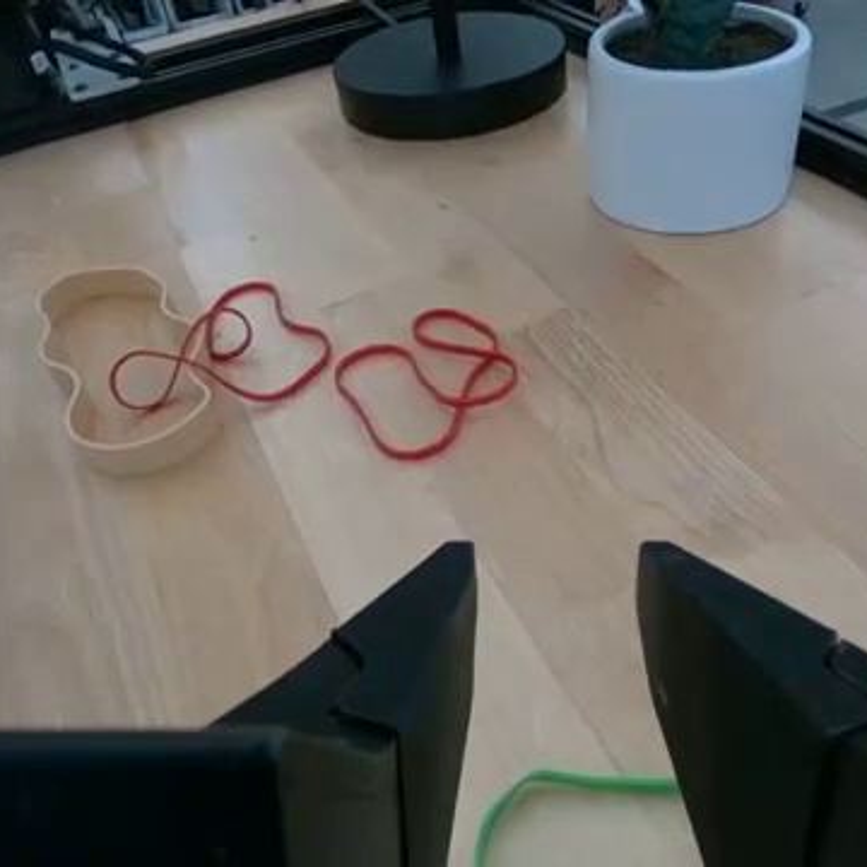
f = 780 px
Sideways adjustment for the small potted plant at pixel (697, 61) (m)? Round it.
Just about 0.09 meters to the right.
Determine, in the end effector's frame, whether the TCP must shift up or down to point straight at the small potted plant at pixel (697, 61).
It's up.
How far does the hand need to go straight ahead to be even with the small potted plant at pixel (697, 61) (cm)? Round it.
About 28 centimeters along the axis.
